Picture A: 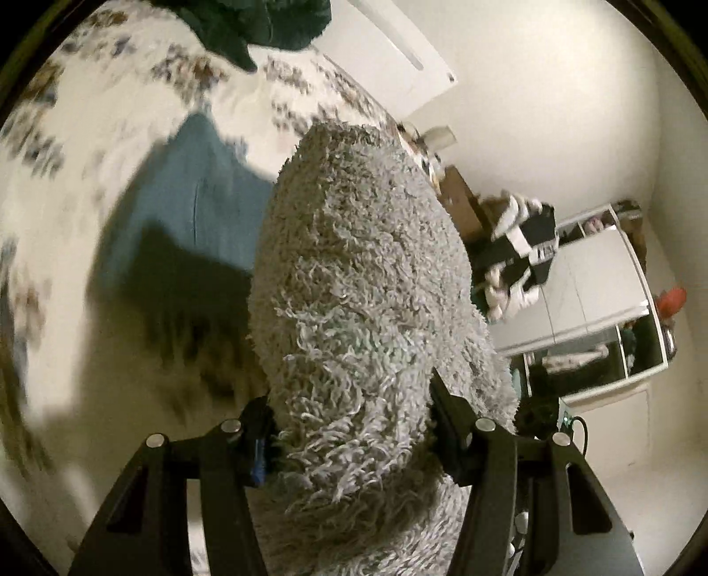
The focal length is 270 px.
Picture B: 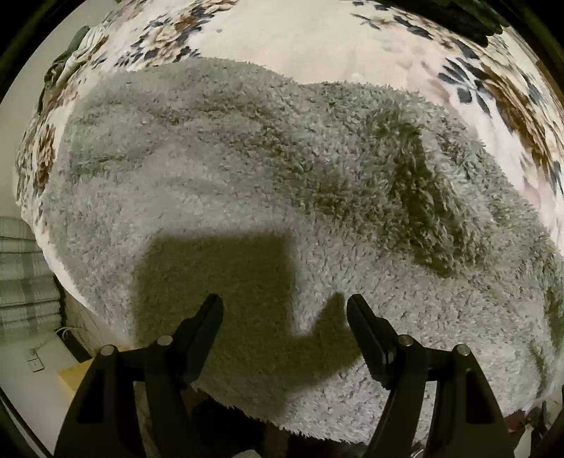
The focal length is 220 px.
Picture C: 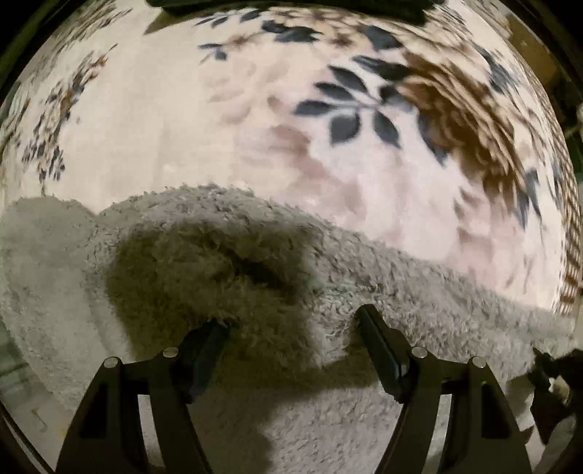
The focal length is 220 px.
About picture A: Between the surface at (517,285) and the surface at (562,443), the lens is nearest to the surface at (562,443).
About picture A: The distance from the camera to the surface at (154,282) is 26.4 centimeters.
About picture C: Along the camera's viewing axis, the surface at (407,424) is 3.8 centimeters out.
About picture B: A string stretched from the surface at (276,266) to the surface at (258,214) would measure 3.1 centimeters.
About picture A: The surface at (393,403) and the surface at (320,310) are 4.0 centimeters apart.
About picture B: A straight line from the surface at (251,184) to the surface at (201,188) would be 3.3 centimeters long.
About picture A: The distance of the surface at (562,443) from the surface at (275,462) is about 9.5 centimeters.
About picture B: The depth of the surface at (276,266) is 11.6 centimeters.
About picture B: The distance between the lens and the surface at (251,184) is 12.6 centimeters.
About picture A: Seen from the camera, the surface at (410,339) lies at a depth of 10.0 centimeters.
